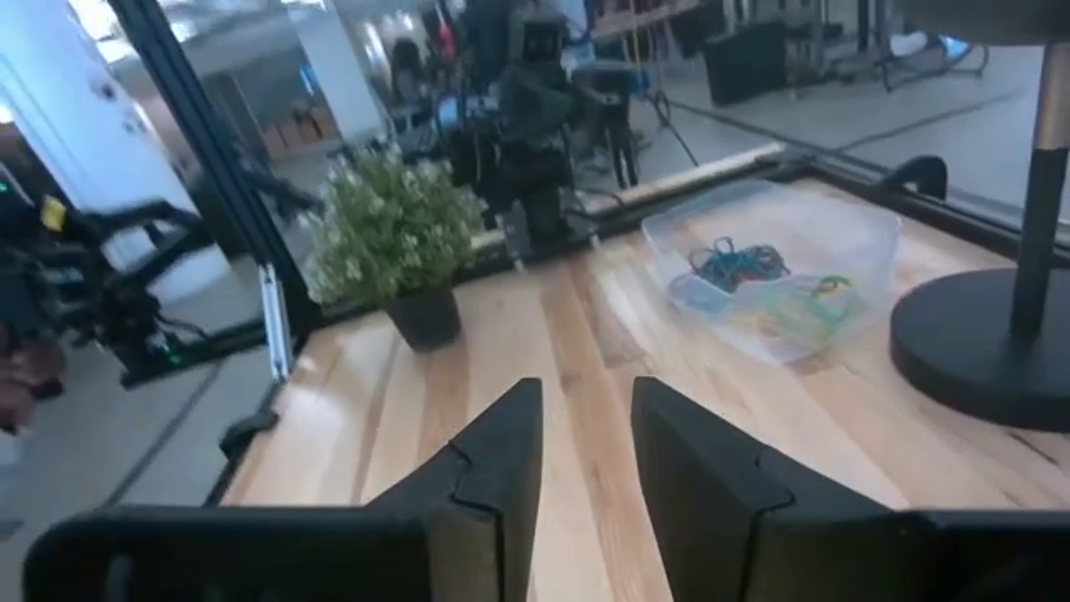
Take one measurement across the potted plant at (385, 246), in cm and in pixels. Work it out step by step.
Physical span ~ 15.0 cm
Edge pixels: (311, 232), (465, 262)
Apparent span = sqrt((465 - 311)**2 + (262 - 232)**2) = 157 px
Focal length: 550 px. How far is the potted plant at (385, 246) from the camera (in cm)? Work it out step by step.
Distance from the camera = focal length * physical span / apparent span = 550 * 15.0 / 157 = 52.5 cm
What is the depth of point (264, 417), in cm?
57.5
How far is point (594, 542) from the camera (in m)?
0.339
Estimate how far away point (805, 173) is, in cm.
73.2
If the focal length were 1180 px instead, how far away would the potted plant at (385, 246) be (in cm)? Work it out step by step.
Distance from the camera = focal length * physical span / apparent span = 1180 * 15.0 / 157 = 112.7 cm
